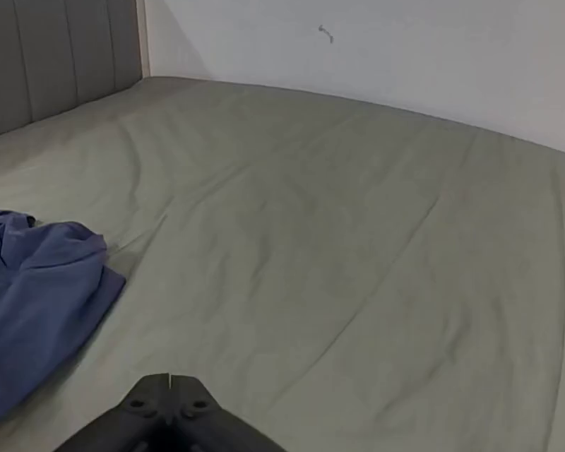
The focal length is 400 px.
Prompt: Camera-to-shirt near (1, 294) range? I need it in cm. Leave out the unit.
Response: 32.6

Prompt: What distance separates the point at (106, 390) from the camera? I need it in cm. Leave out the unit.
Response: 27.4

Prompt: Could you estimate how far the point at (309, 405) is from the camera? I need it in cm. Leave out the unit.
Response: 29.6

